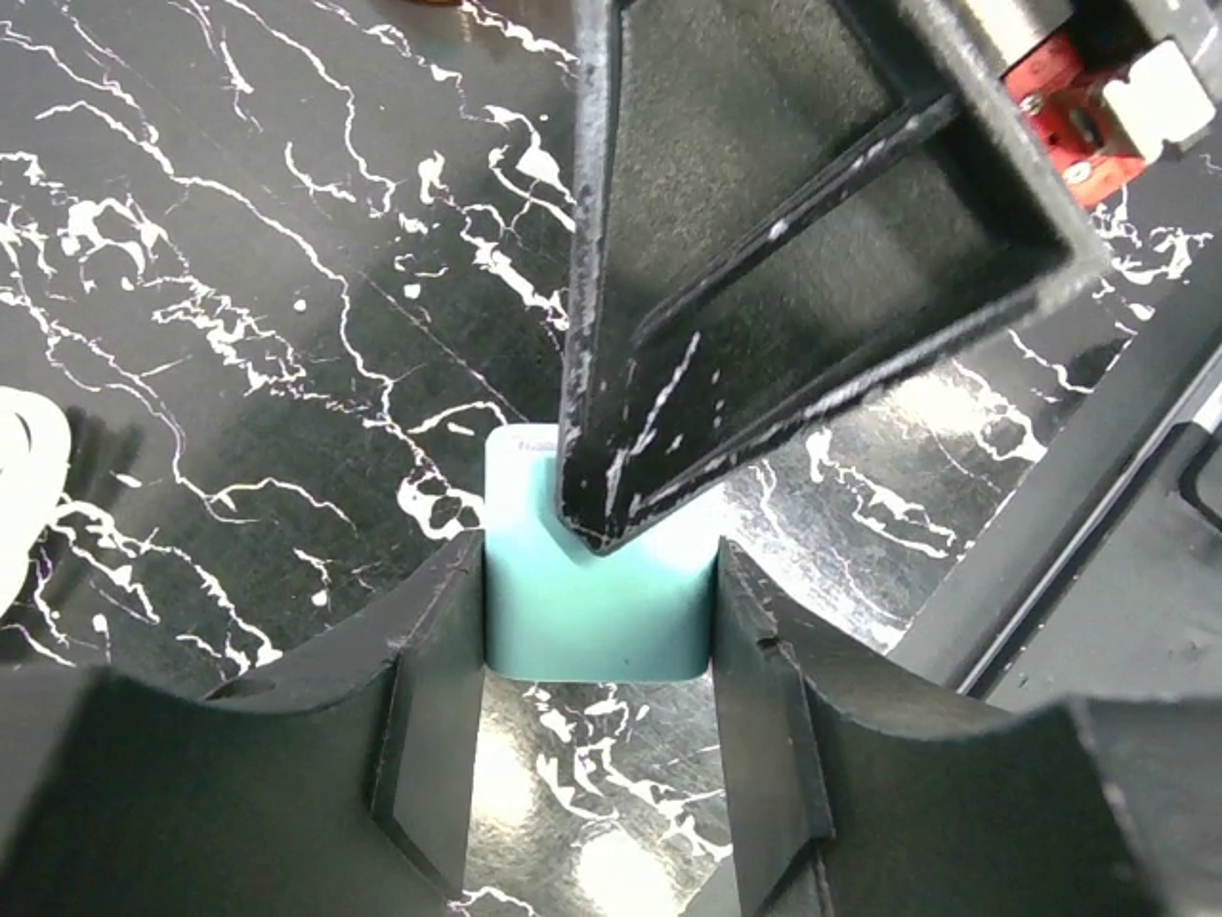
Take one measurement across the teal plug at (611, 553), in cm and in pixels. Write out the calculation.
True size ≈ 4.0 cm
Edge pixels: (485, 553), (716, 553)
Size in pixels = 716 − 485 = 231 px
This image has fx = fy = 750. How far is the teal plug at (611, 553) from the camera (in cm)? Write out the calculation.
Distance from the camera = focal length × true size / size in pixels = 750 × 4.0 / 231 = 13.0 cm
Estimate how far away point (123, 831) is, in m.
0.040
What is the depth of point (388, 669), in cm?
8.1
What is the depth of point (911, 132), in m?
0.078
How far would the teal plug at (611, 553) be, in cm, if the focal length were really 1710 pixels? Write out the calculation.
Distance from the camera = focal length × true size / size in pixels = 1710 × 4.0 / 231 = 29.6 cm
